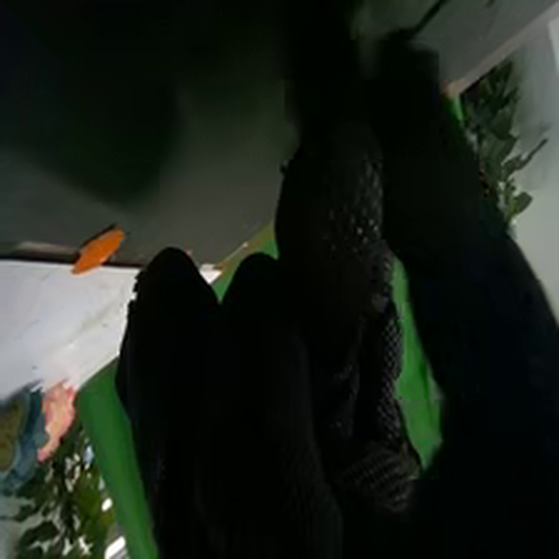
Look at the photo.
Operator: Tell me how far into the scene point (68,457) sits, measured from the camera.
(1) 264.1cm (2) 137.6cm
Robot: (1)
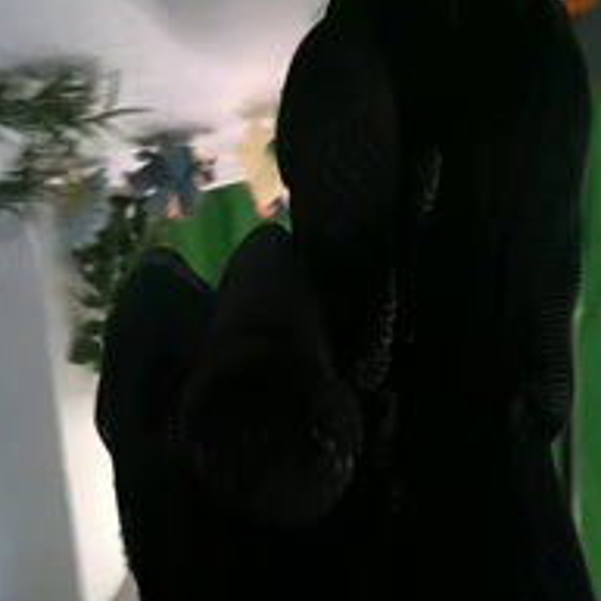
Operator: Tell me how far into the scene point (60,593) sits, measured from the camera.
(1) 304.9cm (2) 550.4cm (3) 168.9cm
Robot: (1)
